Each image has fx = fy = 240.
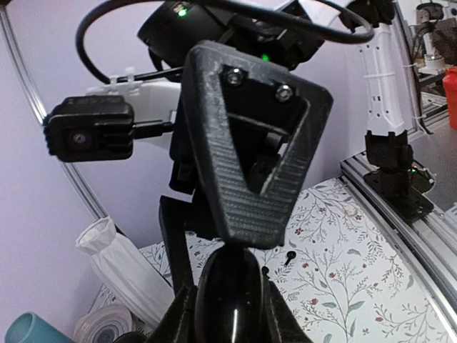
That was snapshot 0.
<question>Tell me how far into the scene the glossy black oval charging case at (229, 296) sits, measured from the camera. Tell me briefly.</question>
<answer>6.2 centimetres from the camera.</answer>
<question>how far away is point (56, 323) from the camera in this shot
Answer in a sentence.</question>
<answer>It's 38.7 centimetres away.</answer>
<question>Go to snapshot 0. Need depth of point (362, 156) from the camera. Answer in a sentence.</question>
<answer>I'd estimate 61.1 centimetres.</answer>
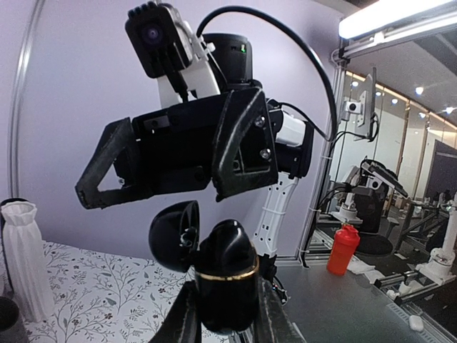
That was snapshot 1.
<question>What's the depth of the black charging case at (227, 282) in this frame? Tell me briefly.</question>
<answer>6.8 centimetres.</answer>
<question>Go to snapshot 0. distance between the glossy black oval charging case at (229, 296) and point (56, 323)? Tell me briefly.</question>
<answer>About 60.2 centimetres, straight-line.</answer>
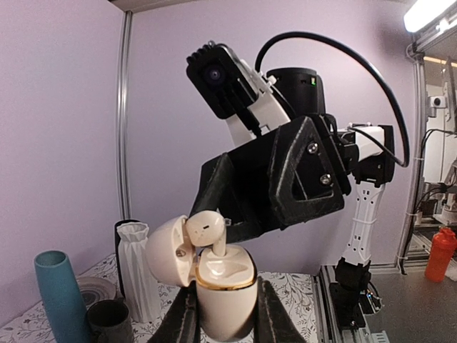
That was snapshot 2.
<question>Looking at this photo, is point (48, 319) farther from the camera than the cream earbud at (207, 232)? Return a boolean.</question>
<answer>true</answer>
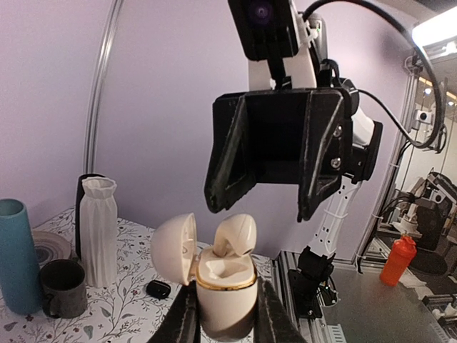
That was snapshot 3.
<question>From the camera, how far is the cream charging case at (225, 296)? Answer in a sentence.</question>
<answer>I'd estimate 7.0 centimetres.</answer>
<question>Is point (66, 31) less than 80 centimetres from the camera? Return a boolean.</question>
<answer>true</answer>
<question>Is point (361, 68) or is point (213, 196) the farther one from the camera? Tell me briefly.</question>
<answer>Farther: point (361, 68)</answer>
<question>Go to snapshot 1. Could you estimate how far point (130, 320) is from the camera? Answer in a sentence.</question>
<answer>I'd estimate 42.1 centimetres.</answer>
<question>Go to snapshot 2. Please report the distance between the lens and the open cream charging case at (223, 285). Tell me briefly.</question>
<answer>Estimated at 7.1 centimetres.</answer>
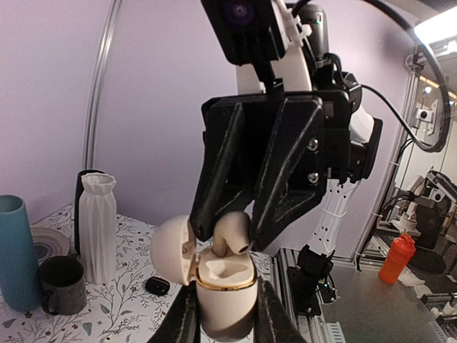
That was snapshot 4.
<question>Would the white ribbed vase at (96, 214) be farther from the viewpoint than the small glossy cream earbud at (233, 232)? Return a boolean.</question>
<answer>true</answer>
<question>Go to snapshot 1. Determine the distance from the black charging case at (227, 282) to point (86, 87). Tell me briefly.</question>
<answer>73.3 centimetres or so.</answer>
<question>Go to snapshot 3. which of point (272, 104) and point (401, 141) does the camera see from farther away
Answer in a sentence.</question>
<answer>Point (401, 141) lies farther out.</answer>
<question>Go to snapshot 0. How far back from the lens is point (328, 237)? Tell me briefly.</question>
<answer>Roughly 43.0 centimetres.</answer>
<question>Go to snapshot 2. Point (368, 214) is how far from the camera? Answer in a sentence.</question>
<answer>I'd say 45.8 centimetres.</answer>
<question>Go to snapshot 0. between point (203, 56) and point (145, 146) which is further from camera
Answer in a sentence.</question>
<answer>The more distant is point (145, 146).</answer>
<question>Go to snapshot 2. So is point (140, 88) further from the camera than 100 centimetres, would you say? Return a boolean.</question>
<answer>false</answer>
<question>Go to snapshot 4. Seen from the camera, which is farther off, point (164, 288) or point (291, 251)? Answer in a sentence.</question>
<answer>Point (291, 251) lies farther out.</answer>
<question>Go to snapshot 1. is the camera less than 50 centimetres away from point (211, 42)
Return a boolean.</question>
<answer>true</answer>
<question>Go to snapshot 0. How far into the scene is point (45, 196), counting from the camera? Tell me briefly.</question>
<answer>52.6 centimetres or so.</answer>
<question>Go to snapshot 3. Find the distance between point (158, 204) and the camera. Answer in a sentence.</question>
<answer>The camera is 80.7 centimetres from point (158, 204).</answer>
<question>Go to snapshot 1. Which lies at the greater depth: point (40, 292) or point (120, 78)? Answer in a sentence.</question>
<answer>Point (120, 78) is more distant.</answer>
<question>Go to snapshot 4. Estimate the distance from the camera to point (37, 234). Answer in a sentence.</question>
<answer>The depth is 50.5 centimetres.</answer>
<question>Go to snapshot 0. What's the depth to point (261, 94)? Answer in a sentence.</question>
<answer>The depth is 9.4 centimetres.</answer>
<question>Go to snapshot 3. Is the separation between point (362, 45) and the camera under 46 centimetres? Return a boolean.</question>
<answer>false</answer>
